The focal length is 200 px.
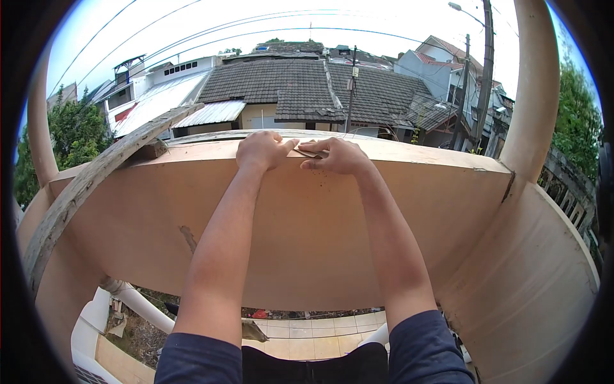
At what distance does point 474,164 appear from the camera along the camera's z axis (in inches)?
19.26

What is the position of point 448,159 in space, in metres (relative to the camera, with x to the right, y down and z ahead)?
(0.423, -0.104, 0.501)

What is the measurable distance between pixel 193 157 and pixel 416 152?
1.990ft

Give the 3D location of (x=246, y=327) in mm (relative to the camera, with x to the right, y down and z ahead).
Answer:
(-533, 1071, 1215)

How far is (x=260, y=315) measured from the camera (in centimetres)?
331.4

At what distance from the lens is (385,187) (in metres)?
0.347

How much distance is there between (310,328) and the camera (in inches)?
117.62

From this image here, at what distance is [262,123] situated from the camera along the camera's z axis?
29.296 ft

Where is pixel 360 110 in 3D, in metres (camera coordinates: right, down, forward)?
(2.303, -3.963, 8.777)

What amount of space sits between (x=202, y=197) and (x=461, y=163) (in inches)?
30.87

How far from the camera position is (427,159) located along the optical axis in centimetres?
47.4

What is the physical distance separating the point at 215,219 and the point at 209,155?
21.7 cm

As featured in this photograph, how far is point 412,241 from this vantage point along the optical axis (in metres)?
0.302

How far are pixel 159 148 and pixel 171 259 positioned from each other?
38.6 cm

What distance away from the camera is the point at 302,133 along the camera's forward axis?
4.375 feet

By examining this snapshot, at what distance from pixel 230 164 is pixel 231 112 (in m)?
10.041

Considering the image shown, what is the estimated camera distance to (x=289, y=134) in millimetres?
1342
